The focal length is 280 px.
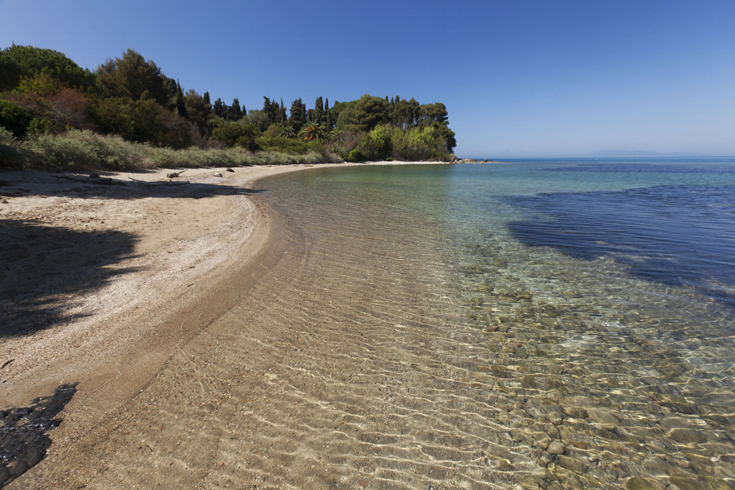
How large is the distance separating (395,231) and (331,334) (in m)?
6.57

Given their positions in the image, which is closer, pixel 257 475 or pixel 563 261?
pixel 257 475

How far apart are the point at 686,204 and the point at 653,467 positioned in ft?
74.7

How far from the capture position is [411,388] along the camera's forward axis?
344 cm

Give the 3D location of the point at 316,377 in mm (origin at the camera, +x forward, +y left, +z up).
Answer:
(3502, 634, -1643)

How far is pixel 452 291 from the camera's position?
5.92m

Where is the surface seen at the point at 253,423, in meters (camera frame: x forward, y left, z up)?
(2.84, 1.14, -1.79)

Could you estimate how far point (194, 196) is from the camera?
14.0 m

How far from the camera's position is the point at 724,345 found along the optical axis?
4.36 m

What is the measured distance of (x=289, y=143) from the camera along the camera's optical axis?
54281 millimetres

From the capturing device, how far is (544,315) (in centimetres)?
510

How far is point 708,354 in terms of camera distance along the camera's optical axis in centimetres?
416

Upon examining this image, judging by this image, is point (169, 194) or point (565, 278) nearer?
point (565, 278)

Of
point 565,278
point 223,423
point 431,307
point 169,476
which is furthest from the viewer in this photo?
point 565,278

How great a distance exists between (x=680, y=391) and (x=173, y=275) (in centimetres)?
822

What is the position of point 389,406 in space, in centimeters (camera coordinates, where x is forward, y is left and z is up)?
(317, -25, -181)

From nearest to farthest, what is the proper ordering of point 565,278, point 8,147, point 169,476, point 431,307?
point 169,476 < point 431,307 < point 565,278 < point 8,147

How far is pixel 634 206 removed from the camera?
16516 mm

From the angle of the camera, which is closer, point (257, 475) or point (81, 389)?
point (257, 475)

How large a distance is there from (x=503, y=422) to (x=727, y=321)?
5230 millimetres

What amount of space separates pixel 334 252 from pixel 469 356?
486 cm

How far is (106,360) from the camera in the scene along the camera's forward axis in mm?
3457

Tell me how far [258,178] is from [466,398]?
91.1 feet
